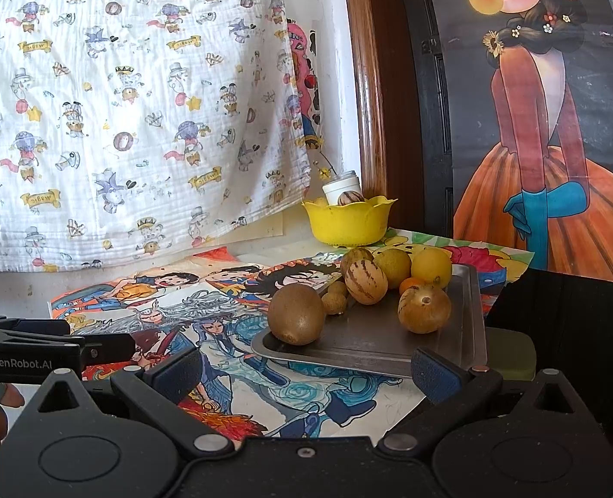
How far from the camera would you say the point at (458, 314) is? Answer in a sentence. The point at (458, 314) lies at roughly 12.0 inches from the camera.
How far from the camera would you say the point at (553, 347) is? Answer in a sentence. The point at (553, 347) lies at roughly 26.9 inches from the camera.
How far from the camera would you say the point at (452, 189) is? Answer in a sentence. The point at (452, 189) lies at roughly 34.5 inches from the camera.
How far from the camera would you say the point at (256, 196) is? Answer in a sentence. The point at (256, 196) lies at roughly 26.5 inches from the camera.
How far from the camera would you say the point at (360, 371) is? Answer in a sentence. The point at (360, 371) lies at roughly 8.5 inches from the camera.
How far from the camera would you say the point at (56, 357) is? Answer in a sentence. The point at (56, 357) lies at roughly 4.6 inches from the camera.
